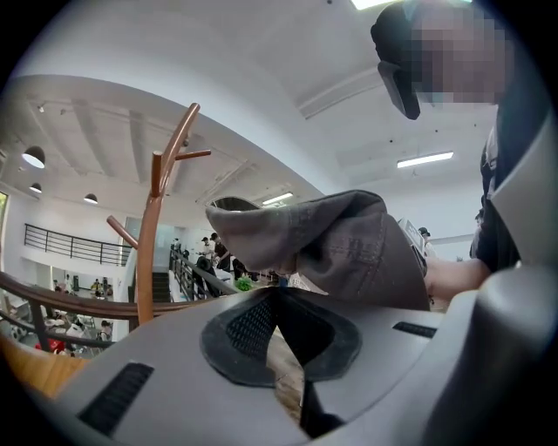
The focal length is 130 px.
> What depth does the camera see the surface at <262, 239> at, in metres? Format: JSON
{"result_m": 0.082}
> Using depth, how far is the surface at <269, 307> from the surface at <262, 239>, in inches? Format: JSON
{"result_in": 2.2}
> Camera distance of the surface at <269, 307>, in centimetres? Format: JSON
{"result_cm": 9.1}
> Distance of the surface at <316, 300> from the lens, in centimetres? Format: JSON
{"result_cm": 7.8}
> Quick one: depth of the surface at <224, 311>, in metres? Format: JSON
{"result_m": 0.066}
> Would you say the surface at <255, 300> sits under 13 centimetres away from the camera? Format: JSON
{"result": true}
